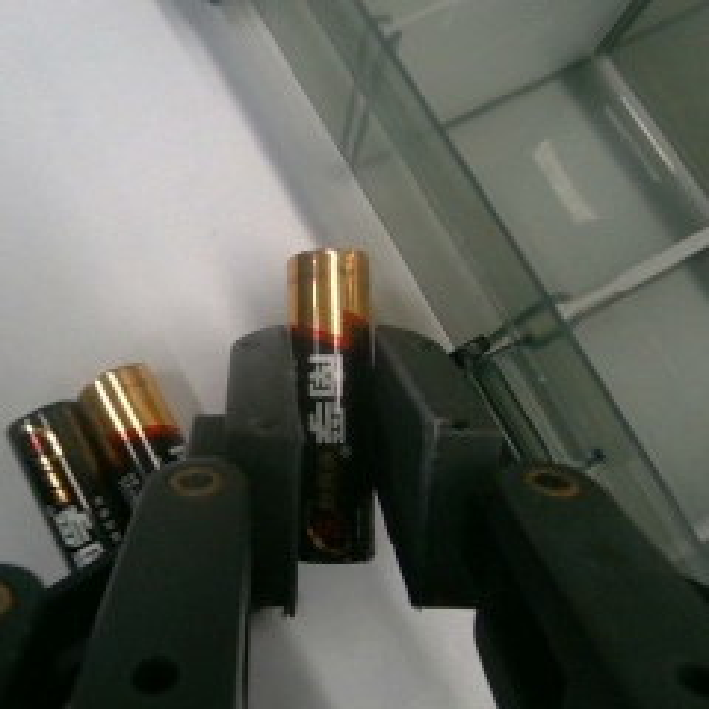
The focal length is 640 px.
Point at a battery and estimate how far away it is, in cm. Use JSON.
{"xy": [329, 302], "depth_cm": 8.8}
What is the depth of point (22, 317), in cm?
13.0
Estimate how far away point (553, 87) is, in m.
0.139
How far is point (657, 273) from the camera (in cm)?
12.4
